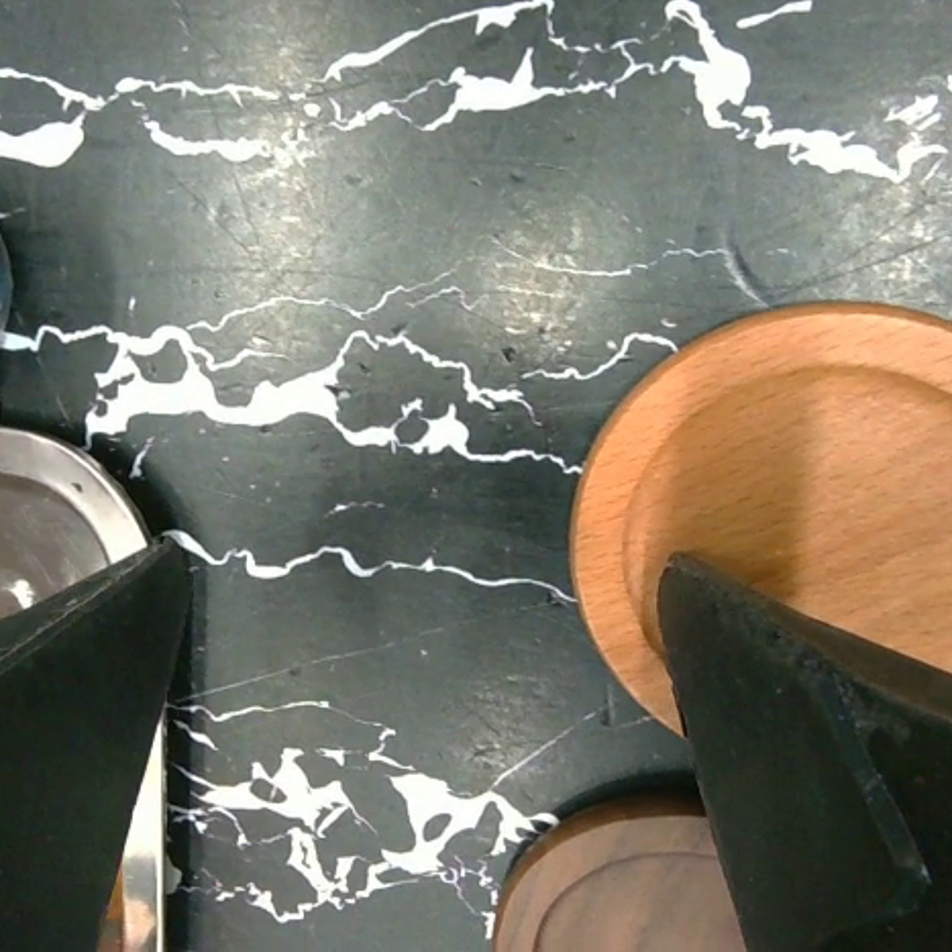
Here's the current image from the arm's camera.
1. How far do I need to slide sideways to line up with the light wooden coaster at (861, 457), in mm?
78 millimeters right
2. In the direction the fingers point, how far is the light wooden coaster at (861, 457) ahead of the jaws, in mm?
10 millimeters
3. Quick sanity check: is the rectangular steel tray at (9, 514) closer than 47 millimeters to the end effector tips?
nope
